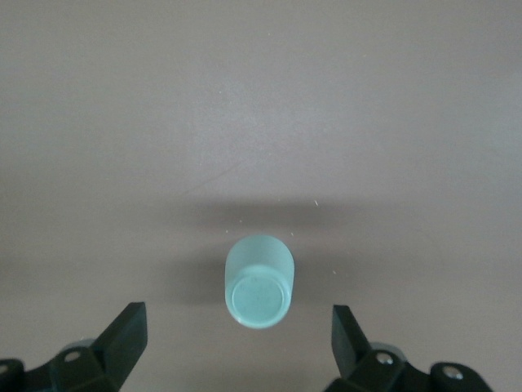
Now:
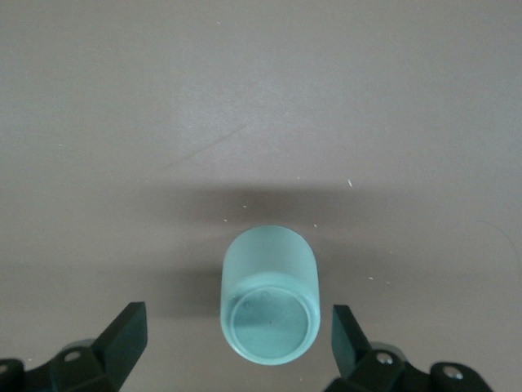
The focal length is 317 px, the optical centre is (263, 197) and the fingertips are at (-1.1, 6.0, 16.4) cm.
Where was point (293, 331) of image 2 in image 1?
[272, 304]
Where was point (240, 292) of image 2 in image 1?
[238, 278]
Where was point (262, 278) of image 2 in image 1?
[253, 269]
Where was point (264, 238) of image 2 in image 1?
[256, 243]
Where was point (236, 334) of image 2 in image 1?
[235, 306]
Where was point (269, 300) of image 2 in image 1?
[257, 284]
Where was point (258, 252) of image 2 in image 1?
[251, 252]
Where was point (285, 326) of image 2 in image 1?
[267, 301]
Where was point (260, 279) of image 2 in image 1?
[252, 270]
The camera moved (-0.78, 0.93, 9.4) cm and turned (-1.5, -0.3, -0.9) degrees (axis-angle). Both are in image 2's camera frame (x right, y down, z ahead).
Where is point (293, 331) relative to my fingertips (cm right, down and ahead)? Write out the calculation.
Match in image 1: (272, 304)
Lens distortion: small
Without the rotation = (272, 304) rotated by (1.5, 0.3, 0.9) degrees = (272, 295)
Shift in y = 295 - 331 = -36 px
Pixels from centre = 295 - 197 = 98 px
Depth = (focal length * move down - pixels from centre * move ahead) / shift = (317 * 0.93 - 98 * 9.4) / (-36) = (294.81 - 921.2) / (-36) = -626.39 / (-36) = 17.4 cm
Right of the camera = (x - centre x) * depth / focal length = (293 - 263) * 17.4 / 317 = 1.6 cm
Down from the camera = (y - centre y) * depth / focal length = (331 - 197) * 17.4 / 317 = 7.4 cm
Offset = (right, down, depth) - fingertips = (1.6, 7.4, 17.4) - (-1.1, 6.0, 16.4) = (2.7, 1.4, 1.0) cm
Would closing now pinch that exact spot? maybe
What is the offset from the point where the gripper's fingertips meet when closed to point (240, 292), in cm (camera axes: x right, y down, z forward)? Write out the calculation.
Match in image 1: (238, 278)
Lens distortion: small
Without the rotation = (238, 278) rotated by (1.5, 0.3, 0.9) degrees = (239, 269)
Shift in y = 269 - 292 = -23 px
Pixels from centre = 269 - 197 = 72 px
Depth = (focal length * move down - pixels from centre * move ahead) / shift = (317 * 0.93 - 72 * 9.4) / (-23) = (294.81 - 676.8) / (-23) = -381.99 / (-23) = 16.6 cm
Right of the camera = (x - centre x) * depth / focal length = (240 - 263) * 16.6 / 317 = -1.2 cm
Down from the camera = (y - centre y) * depth / focal length = (292 - 197) * 16.6 / 317 = 5.0 cm
Offset = (right, down, depth) - fingertips = (-1.2, 5.0, 16.6) - (-1.1, 6.0, 16.4) = (-0.1, -1.0, 0.2) cm
Would closing now pinch that exact spot? yes
